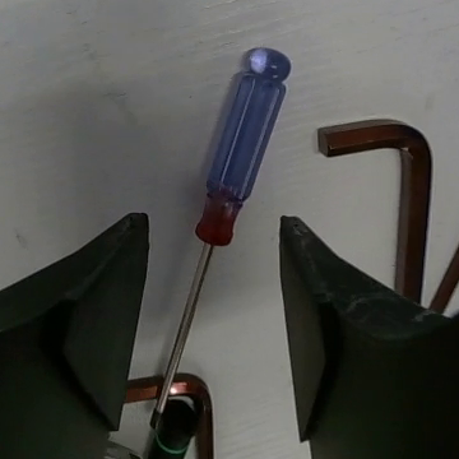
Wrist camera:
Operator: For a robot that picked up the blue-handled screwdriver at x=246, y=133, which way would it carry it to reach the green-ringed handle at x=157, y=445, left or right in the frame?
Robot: left
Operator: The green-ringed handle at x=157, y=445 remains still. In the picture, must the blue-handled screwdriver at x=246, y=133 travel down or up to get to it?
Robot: down
